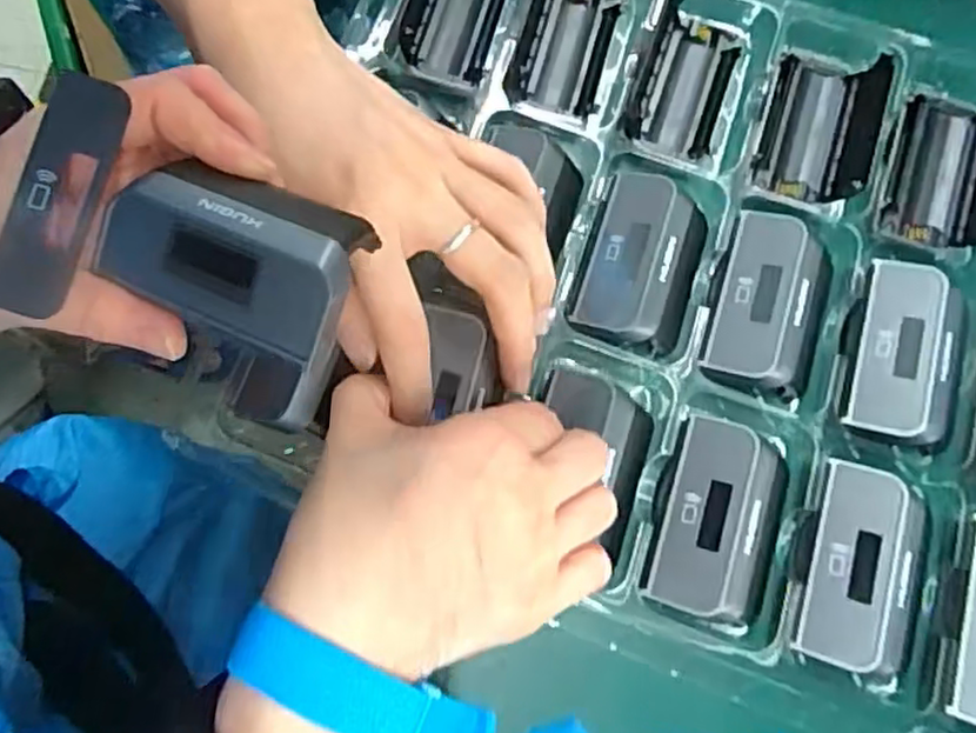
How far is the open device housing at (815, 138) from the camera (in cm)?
35.4
